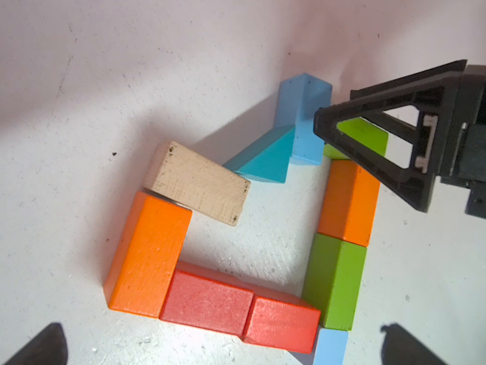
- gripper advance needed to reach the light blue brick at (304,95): 155 millimeters
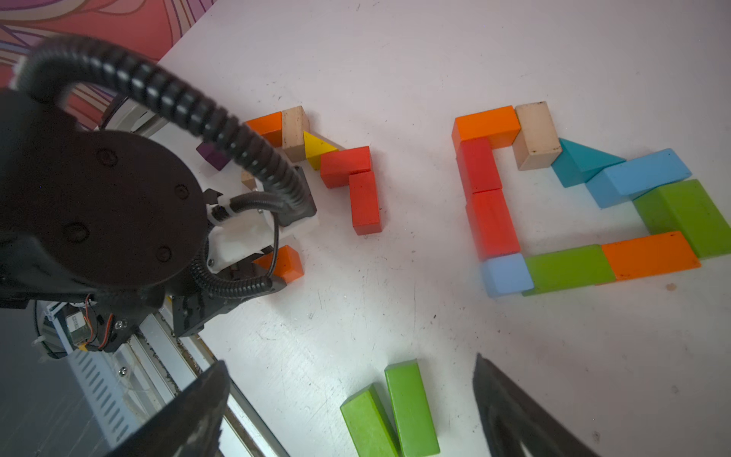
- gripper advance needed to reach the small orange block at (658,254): 123 millimeters
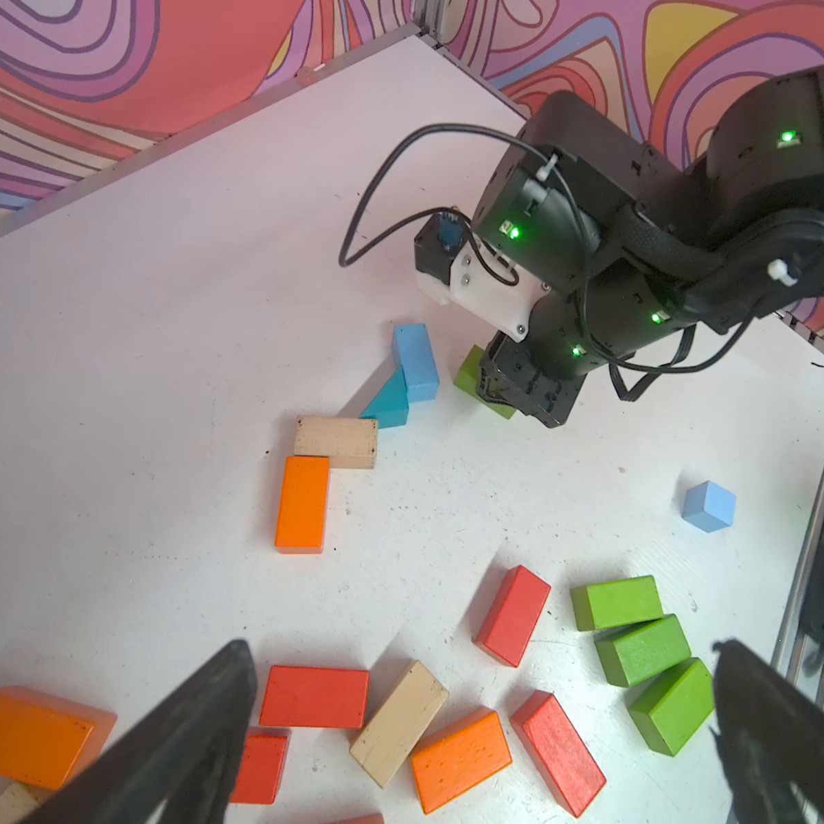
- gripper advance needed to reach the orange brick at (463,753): 99 millimeters
